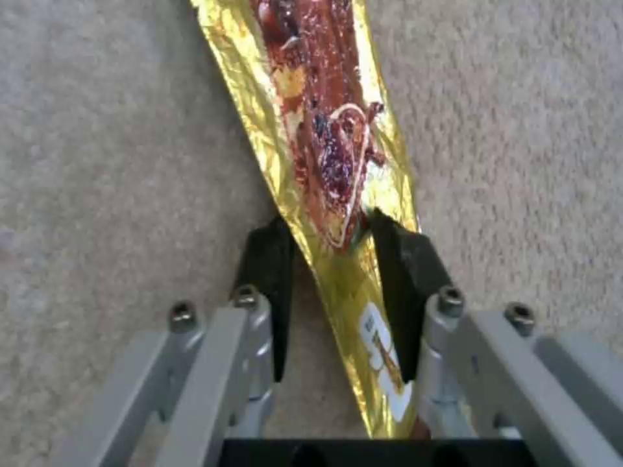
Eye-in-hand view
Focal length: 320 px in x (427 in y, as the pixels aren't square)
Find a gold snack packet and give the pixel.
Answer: x=331, y=161
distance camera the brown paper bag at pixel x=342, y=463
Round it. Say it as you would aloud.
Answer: not in the image
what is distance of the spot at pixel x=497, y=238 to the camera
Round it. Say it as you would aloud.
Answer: sixteen centimetres
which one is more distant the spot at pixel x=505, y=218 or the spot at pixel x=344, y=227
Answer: the spot at pixel x=505, y=218
